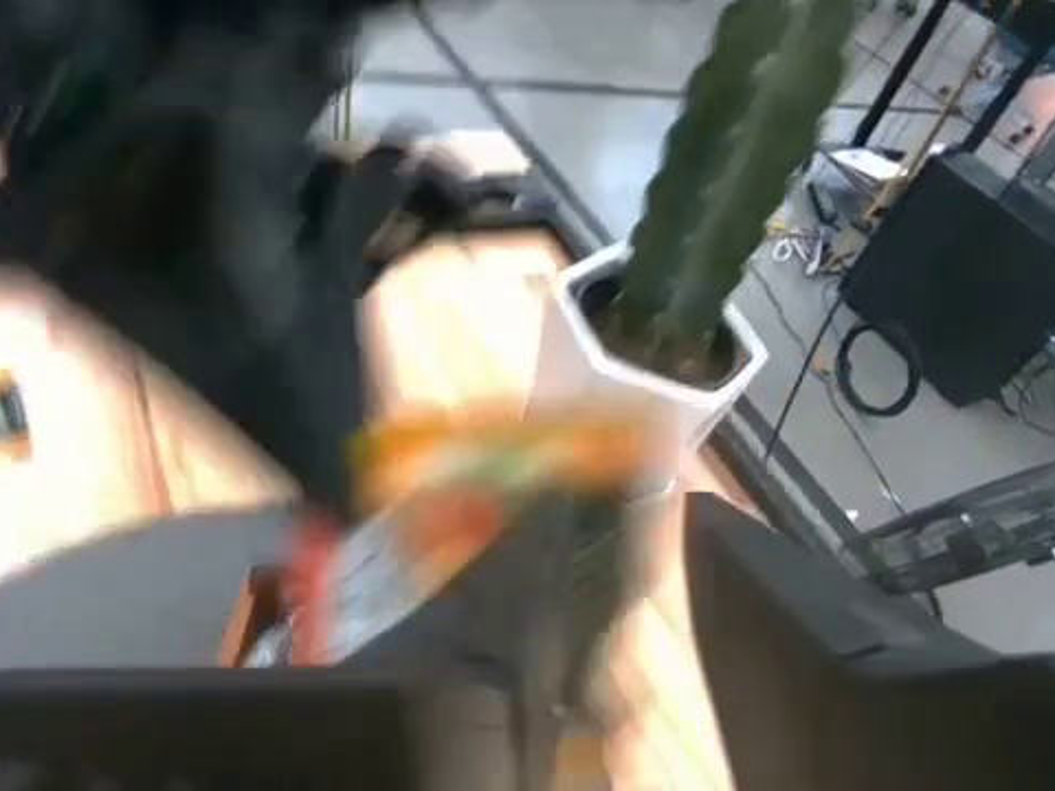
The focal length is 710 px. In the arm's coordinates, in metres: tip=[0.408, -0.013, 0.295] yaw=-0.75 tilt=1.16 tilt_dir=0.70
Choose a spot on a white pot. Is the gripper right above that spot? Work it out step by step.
White pot: pixel (581, 374)
Where the gripper would land: below the picture
Offset right in the picture: about 0.050 m
Offset up in the picture: about 0.242 m
Picture right, in the arm's axes = (cos(yaw), sin(yaw)) = (cos(-0.75), sin(-0.75)) = (0.732, -0.682)
Picture up, in the arm's axes = (-sin(yaw), cos(yaw)) = (0.682, 0.732)
Move = offset right * picture right + offset up * picture up = 0.050 * (0.732, -0.682) + 0.242 * (0.682, 0.732) = (0.202, 0.143) m
New position = tip + move = (0.408, -0.013) + (0.202, 0.143) = (0.610, 0.130) m
Length of the move = sqrt(0.202^2 + 0.143^2) = 0.247 m
Lined up (within 0.02 m)? 0.247 >= 0.02, so no
